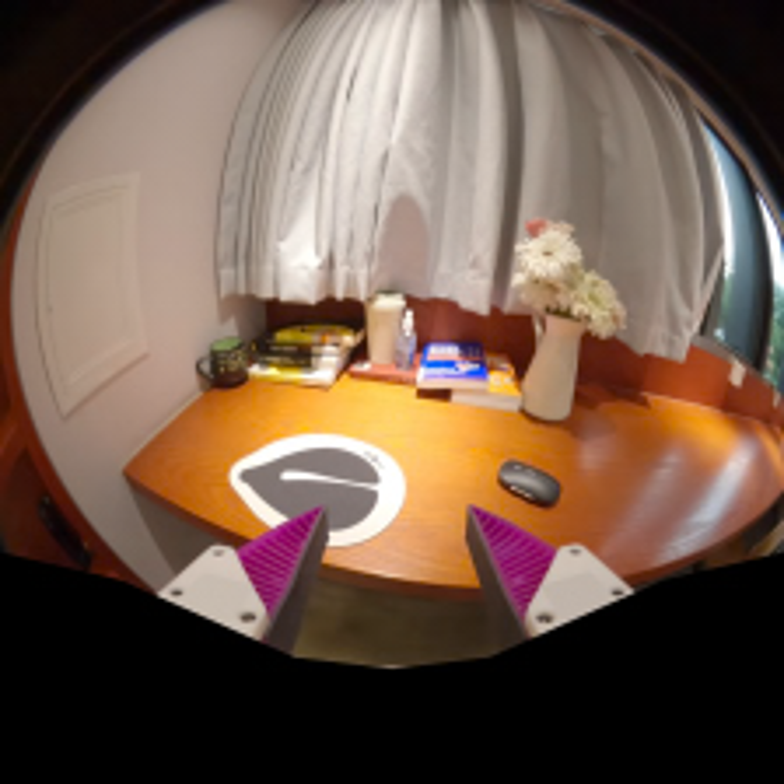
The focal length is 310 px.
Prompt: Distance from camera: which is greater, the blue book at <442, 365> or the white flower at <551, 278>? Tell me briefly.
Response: The blue book, I'd say.

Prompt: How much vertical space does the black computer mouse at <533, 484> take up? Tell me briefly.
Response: It's 1.1 inches tall.

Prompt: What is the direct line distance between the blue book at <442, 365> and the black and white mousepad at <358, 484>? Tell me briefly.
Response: About 13.6 inches.

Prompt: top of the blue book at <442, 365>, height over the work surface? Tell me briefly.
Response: Its top is 2.4 inches up.

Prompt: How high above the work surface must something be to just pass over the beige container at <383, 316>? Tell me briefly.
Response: Its top is 7.2 inches up.

